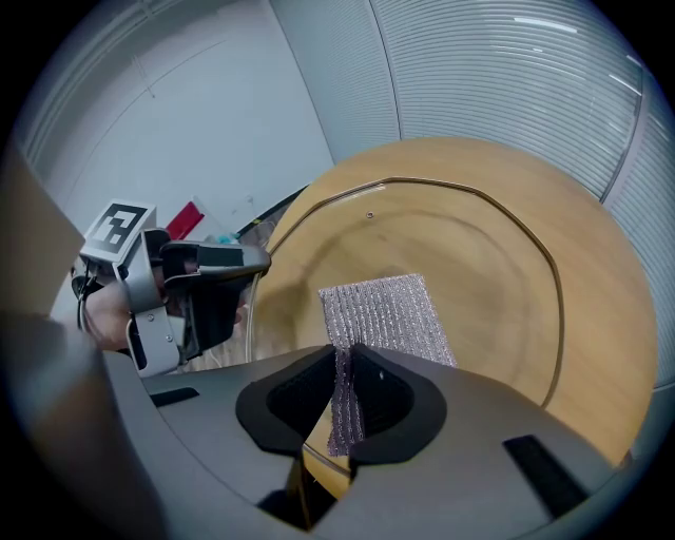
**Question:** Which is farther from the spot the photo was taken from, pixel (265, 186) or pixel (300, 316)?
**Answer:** pixel (265, 186)

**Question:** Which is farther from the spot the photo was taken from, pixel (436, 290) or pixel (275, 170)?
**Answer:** pixel (275, 170)

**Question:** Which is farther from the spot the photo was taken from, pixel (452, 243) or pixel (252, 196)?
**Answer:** pixel (252, 196)

